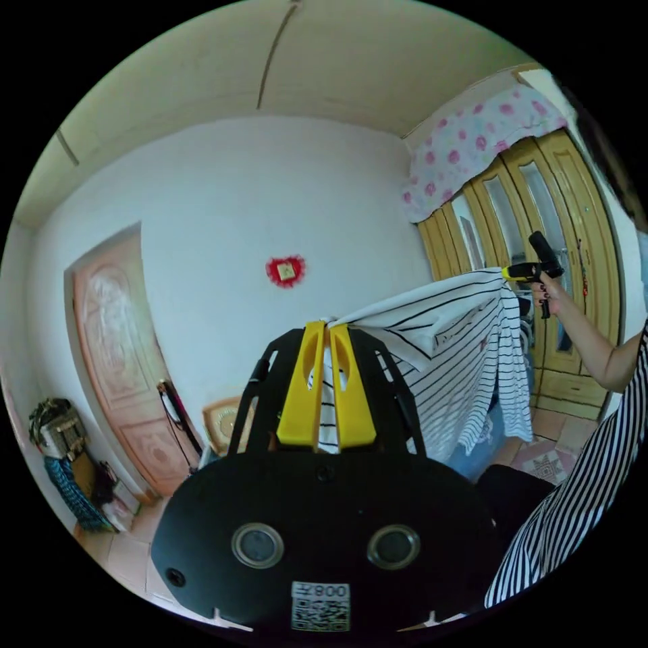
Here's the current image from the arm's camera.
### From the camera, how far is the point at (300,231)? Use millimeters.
Close to 1343 millimeters.

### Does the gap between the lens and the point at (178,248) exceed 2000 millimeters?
Nope

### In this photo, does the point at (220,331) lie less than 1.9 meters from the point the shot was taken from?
Yep

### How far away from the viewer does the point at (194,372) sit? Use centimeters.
Looks like 116.7 centimeters.

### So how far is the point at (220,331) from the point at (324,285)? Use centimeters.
I get 84.4 centimeters.

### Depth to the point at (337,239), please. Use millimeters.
Its depth is about 1447 millimeters.

